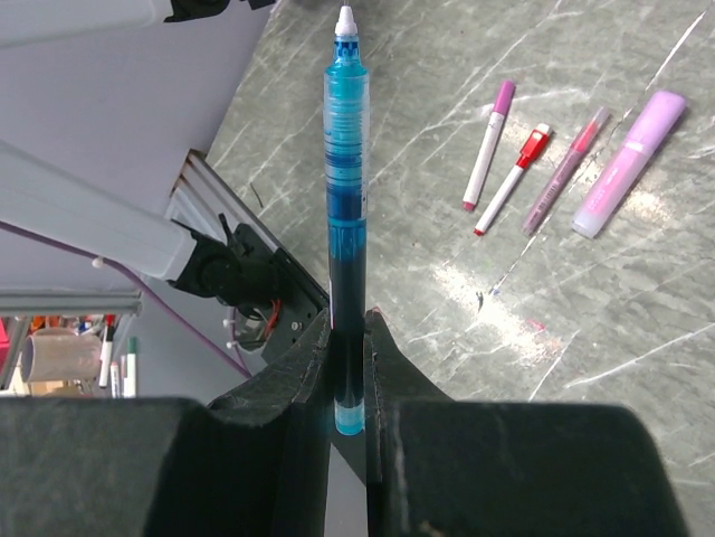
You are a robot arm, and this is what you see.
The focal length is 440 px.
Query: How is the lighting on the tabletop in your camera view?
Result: Bright, with some glare spots
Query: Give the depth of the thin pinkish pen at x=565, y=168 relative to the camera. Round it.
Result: 0.37 meters
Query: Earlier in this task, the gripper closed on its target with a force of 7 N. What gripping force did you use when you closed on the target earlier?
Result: I closed on the target with a force of 7 N.
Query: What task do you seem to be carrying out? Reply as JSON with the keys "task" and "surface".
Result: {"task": "picking up and sorting pens and markers", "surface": "grey marble-patterned tabletop"}
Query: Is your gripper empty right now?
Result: No, it's holding something.
